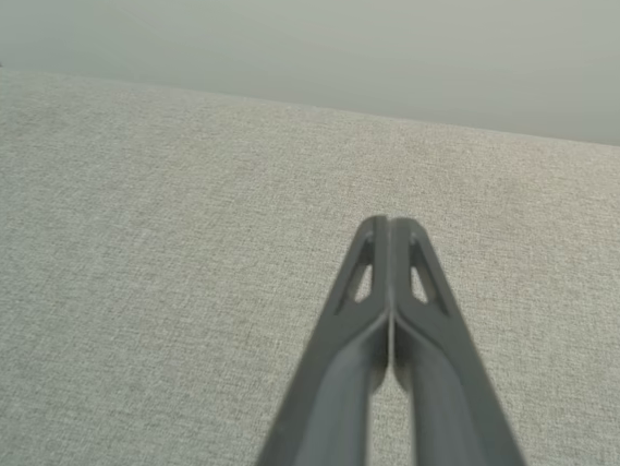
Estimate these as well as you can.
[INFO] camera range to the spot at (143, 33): 716 mm
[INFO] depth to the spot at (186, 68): 732 mm
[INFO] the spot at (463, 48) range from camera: 601 mm
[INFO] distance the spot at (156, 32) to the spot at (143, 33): 21 mm
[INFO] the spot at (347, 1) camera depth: 604 mm
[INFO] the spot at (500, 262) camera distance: 303 mm
